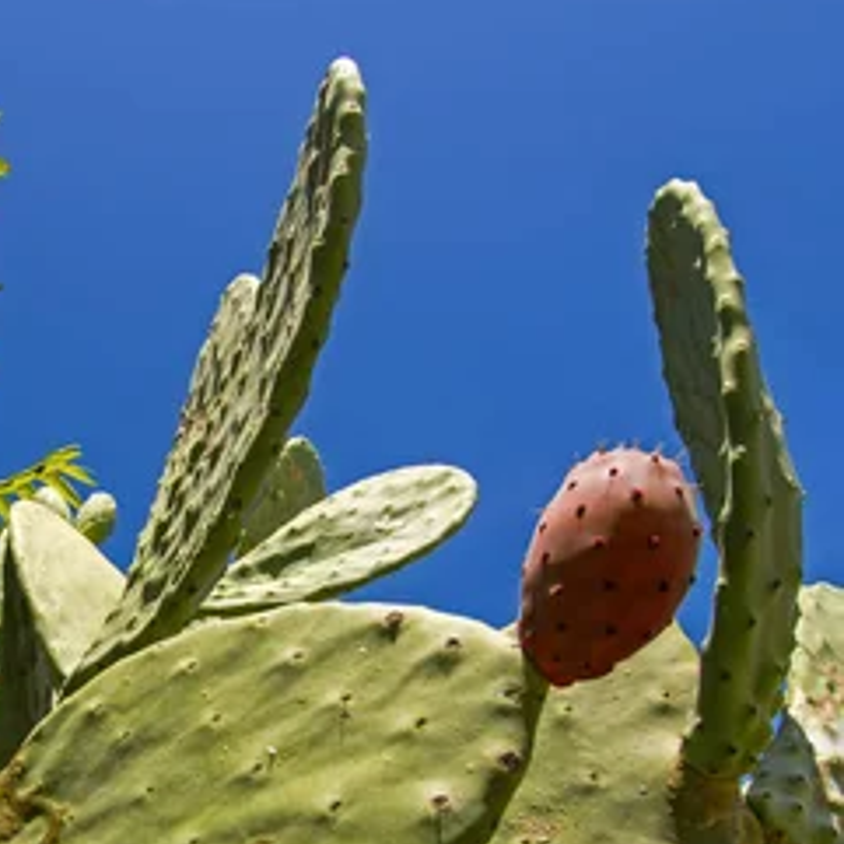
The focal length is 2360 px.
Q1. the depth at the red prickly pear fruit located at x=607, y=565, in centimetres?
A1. 70.7 centimetres

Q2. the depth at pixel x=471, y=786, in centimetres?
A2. 66.5 centimetres

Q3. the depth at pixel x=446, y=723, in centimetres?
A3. 68.1 centimetres

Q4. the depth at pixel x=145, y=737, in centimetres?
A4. 74.2 centimetres

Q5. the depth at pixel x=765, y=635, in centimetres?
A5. 77.3 centimetres

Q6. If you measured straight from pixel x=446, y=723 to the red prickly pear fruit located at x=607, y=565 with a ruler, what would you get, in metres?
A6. 0.074 metres

